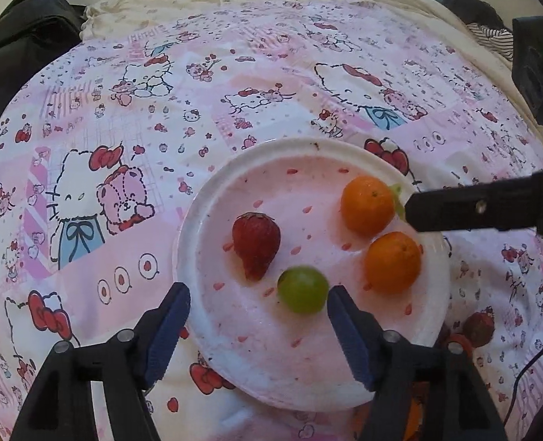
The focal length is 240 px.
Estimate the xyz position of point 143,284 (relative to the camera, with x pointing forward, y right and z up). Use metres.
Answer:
(0.139, -0.085, -0.042)

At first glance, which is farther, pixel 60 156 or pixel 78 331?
pixel 60 156

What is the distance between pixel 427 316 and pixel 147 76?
409 millimetres

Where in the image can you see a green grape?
[303,289]

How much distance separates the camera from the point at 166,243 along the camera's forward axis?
0.151 meters

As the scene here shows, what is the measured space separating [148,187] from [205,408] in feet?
0.533

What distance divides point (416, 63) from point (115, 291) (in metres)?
0.555

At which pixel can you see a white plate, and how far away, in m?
(217, 194), 0.168 m

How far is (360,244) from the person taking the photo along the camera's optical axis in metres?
0.178

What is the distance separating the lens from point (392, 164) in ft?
0.661

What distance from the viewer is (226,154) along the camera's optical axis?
0.194 m

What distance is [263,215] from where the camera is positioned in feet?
0.508

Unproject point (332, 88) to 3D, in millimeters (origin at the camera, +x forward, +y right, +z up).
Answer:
(250, 75, 158)

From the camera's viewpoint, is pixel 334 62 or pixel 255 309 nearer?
pixel 255 309

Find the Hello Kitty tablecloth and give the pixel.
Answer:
[100,171]

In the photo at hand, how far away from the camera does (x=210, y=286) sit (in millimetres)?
147

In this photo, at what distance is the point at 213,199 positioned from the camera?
16.6 centimetres

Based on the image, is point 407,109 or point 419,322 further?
point 407,109

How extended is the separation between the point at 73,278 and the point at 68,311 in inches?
1.05

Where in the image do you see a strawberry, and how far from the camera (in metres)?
(256, 245), 0.148 metres

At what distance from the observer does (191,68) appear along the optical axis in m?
0.269
